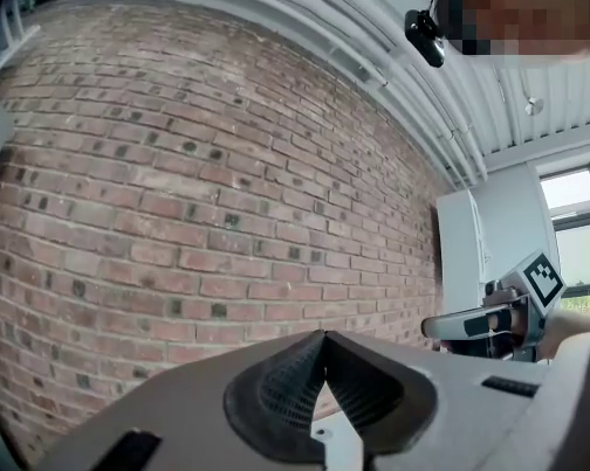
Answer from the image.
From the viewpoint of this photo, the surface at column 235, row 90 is 0.54 m away.
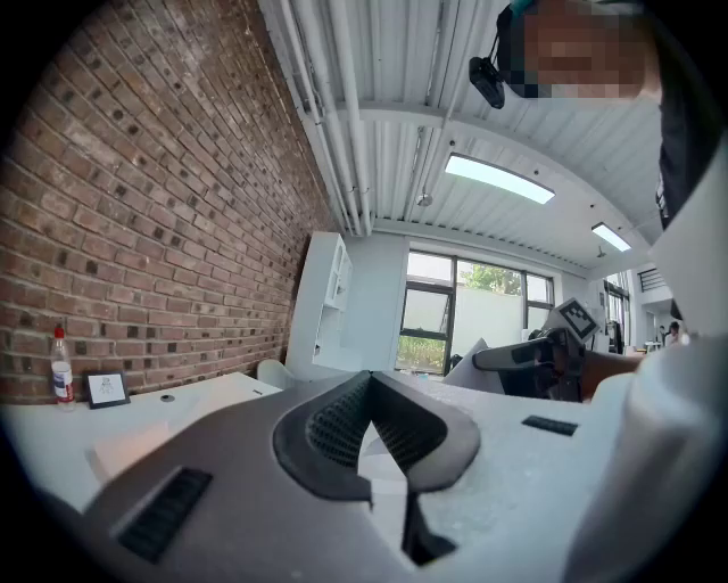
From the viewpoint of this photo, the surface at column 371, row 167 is 1.82 m away.
